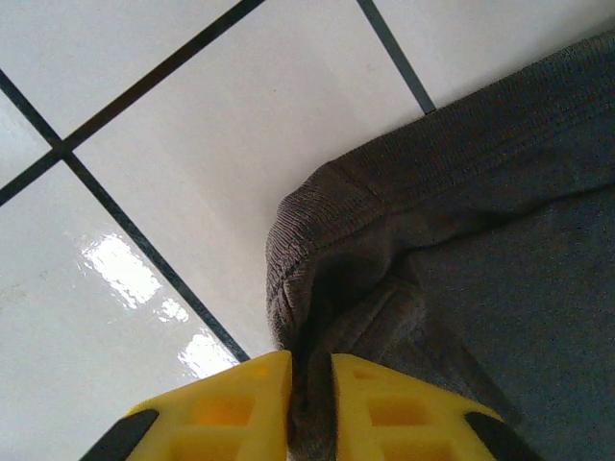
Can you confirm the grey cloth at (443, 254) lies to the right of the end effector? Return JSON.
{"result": true}

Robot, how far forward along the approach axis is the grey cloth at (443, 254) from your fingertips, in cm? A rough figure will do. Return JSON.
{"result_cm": 4}

